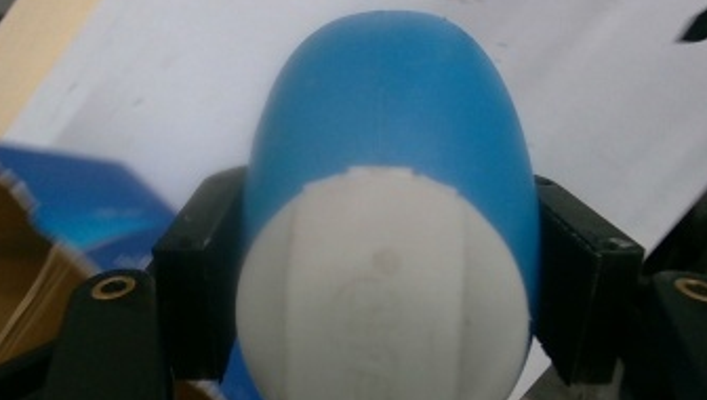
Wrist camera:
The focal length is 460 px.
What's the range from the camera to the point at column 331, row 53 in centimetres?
8.5
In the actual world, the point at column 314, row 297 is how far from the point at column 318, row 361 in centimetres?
0.8
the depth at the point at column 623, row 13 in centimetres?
35.3
